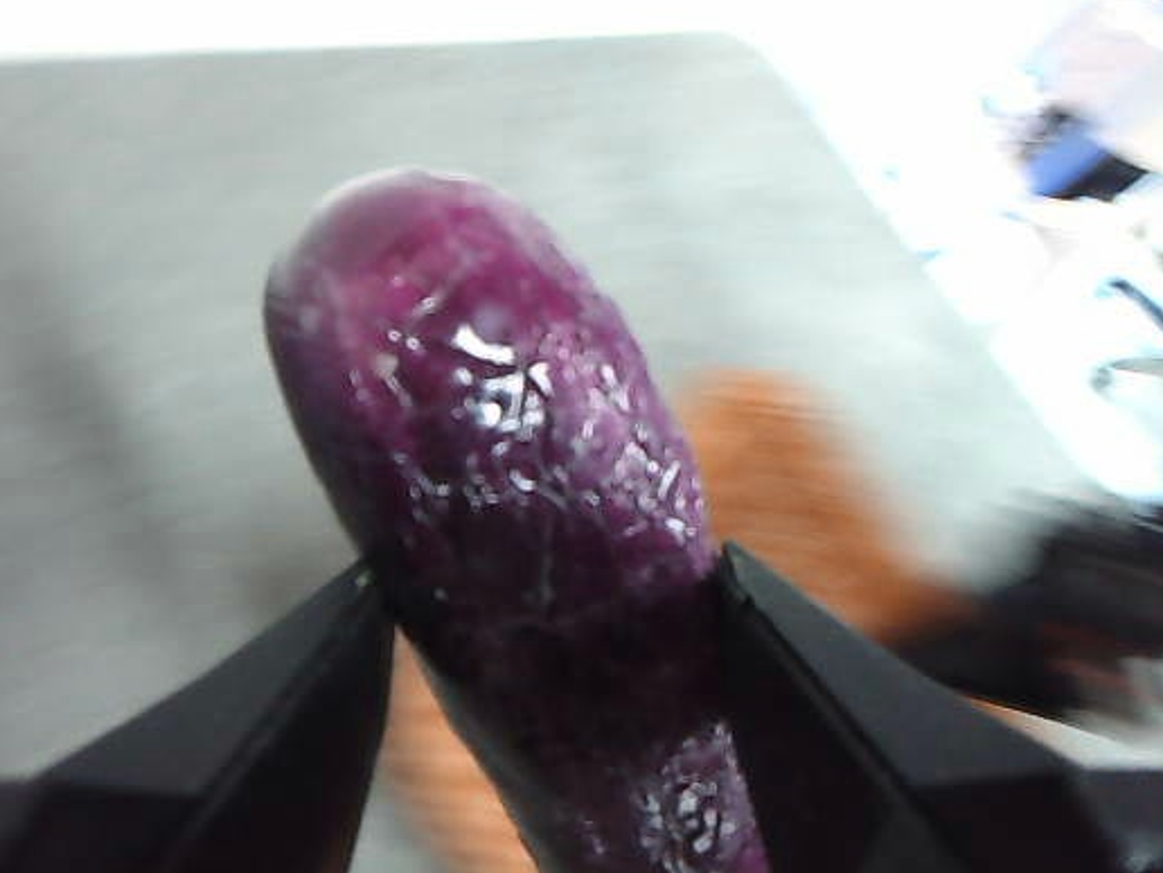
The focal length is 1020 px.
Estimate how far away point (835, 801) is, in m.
0.09
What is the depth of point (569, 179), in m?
0.74
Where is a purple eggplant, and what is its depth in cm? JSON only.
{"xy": [501, 454], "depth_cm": 10.4}
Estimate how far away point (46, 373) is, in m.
0.48
